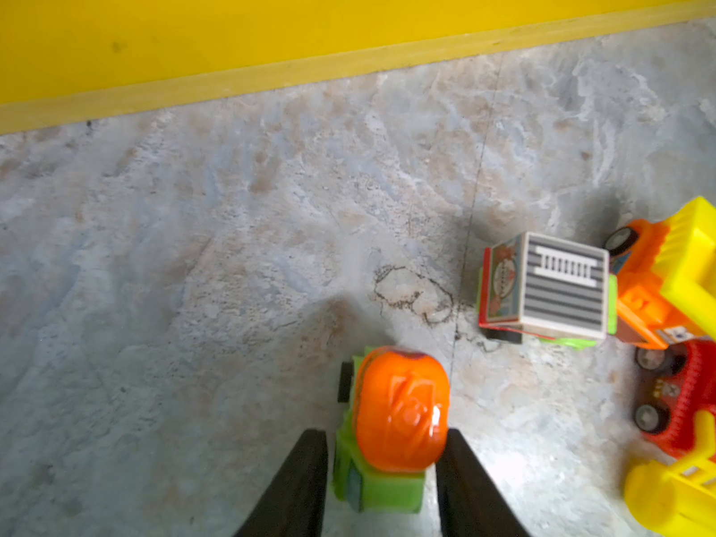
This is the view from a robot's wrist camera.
* **3D dist pixel column 315, row 482 to pixel column 392, row 49:** 14.8 cm.
* **pixel column 88, row 247 distance from lens:** 11.7 cm.
* **distance from camera to pixel column 315, row 482:** 8.1 cm.
* **pixel column 305, row 200 to pixel column 88, row 247 straight line:** 7.9 cm.
* **distance from camera to pixel column 661, row 196:** 13.2 cm.
* **camera-to-pixel column 392, row 49 distance:** 12.6 cm.
